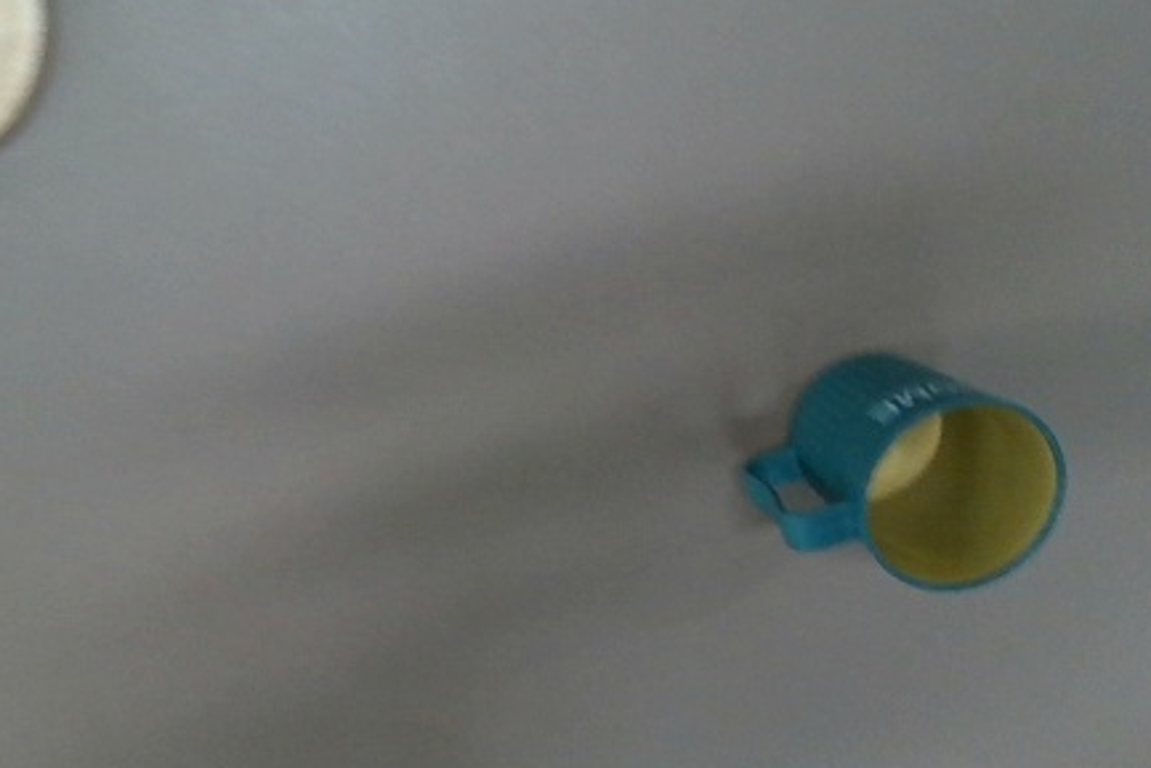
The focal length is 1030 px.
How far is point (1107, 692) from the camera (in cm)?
54.5
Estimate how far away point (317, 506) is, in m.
0.49
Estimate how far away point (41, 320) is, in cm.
45.6
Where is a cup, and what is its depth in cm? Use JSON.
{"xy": [937, 474], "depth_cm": 48.0}
